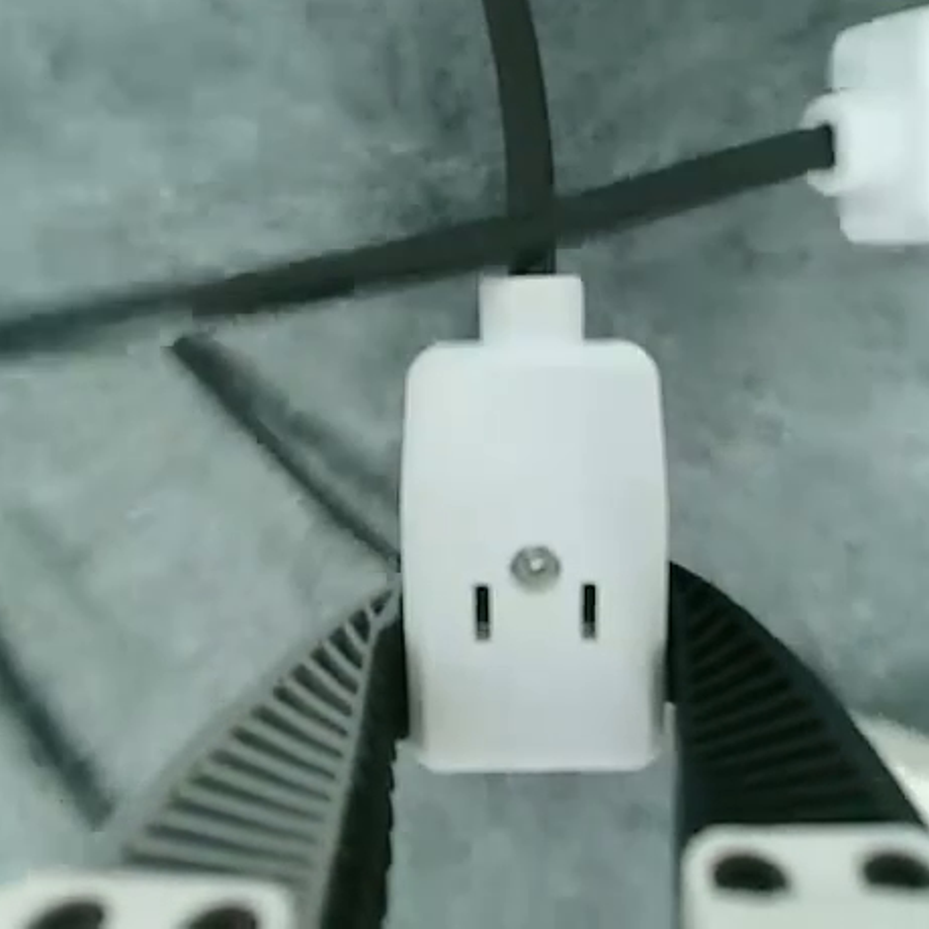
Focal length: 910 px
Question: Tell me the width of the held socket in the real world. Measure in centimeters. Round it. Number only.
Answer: 3

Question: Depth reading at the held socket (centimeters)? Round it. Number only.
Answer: 11

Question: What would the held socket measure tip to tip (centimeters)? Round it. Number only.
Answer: 6

